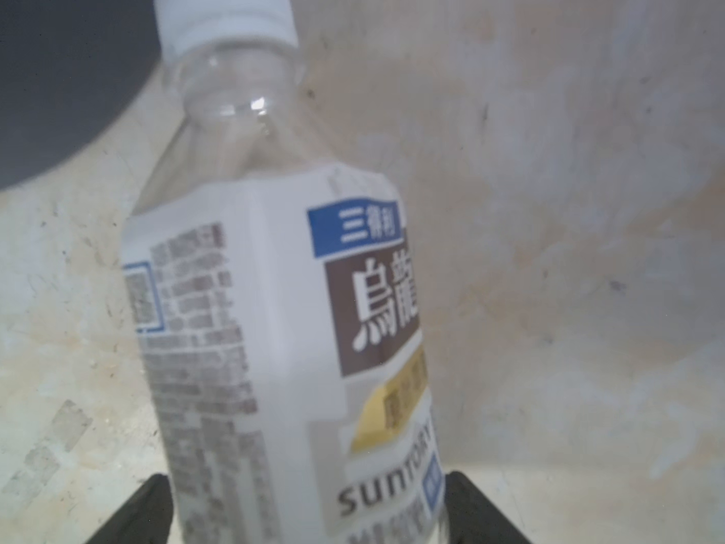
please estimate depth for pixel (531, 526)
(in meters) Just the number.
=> 0.134
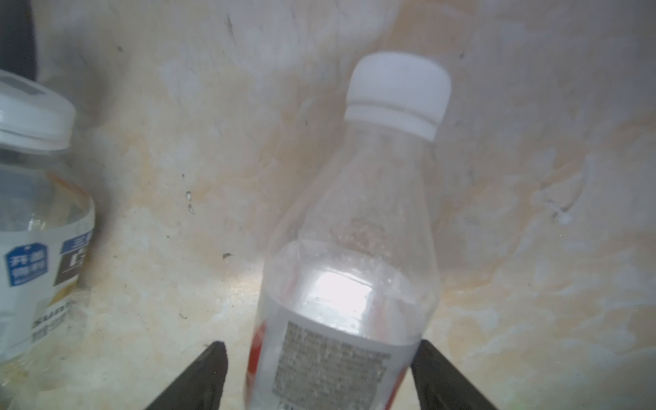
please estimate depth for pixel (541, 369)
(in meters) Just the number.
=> 0.132
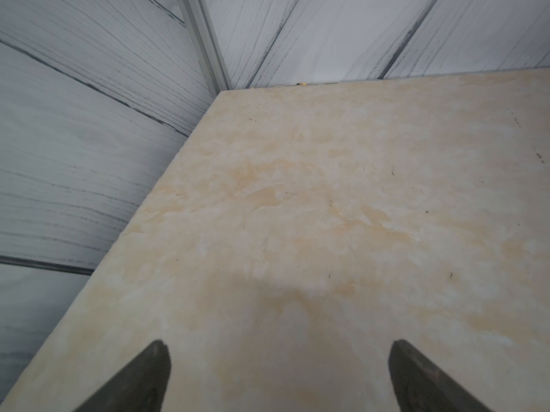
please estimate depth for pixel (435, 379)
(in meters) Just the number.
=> 0.069
